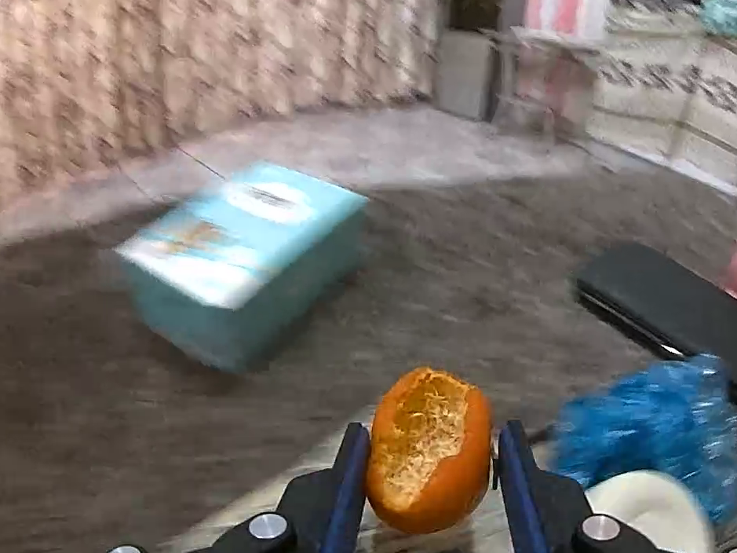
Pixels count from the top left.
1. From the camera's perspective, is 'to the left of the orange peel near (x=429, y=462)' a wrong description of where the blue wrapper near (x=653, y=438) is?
Yes.
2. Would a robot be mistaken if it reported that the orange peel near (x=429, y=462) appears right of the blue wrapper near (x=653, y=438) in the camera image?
Yes.
